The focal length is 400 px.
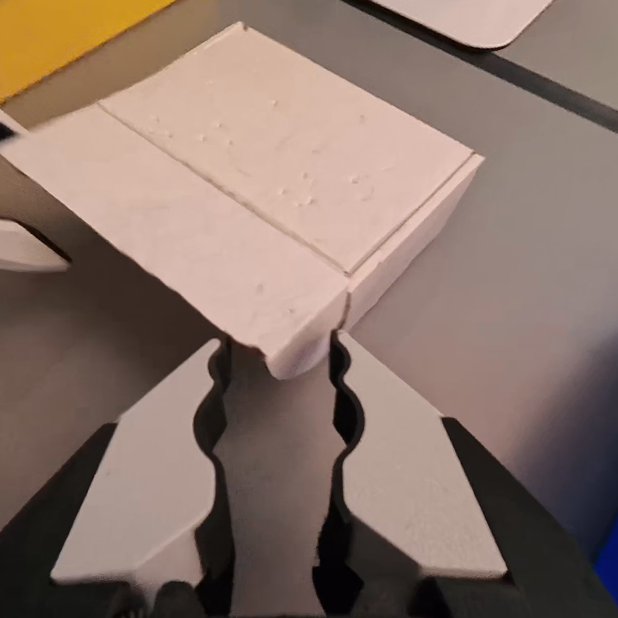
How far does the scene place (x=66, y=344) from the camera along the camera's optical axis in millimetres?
197

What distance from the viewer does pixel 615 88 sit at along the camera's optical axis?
0.338 metres

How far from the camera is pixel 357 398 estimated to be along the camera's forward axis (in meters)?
0.099

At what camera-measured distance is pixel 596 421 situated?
19.6 cm

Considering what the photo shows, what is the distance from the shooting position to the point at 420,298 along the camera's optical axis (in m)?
0.228

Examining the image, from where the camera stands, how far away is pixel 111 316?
8.15 inches

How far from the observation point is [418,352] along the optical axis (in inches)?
8.25

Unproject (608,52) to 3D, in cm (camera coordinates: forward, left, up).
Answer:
(36.2, -22.8, 18.8)

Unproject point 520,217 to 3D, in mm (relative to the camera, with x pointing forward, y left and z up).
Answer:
(264, -127, 50)

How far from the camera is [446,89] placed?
32.5 cm

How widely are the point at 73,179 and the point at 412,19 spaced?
0.311 metres

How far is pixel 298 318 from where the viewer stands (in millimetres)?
143

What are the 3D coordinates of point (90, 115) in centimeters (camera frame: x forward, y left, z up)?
(19.3, 10.0, 8.4)
